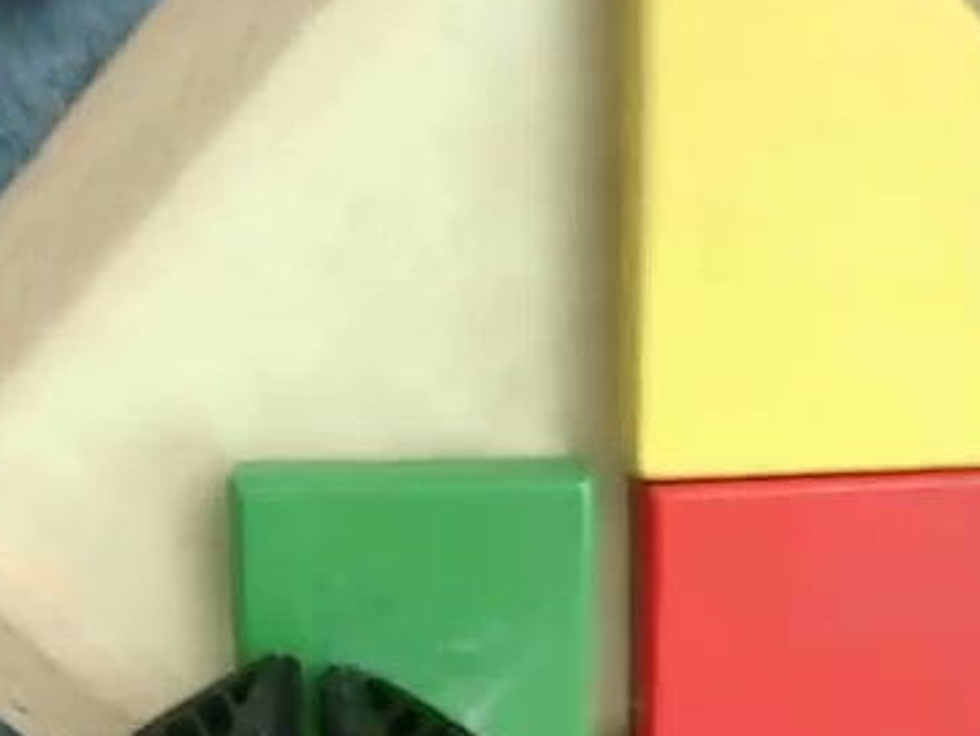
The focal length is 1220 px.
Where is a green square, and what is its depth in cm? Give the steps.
Position in the image: (438, 574)
Opposite edges: (237, 630), (593, 630)
Apparent span = 593 - 237 = 356 px
True span ≈ 3.4 cm
Distance = focal length * true span / apparent span = 1220 * 3.4 / 356 = 11.7 cm
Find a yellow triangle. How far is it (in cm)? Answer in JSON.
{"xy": [902, 272], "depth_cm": 10.9}
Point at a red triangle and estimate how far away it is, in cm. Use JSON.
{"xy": [872, 642], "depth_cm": 11.8}
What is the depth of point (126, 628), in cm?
12.3
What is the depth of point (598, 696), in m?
0.126
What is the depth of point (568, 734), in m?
0.118
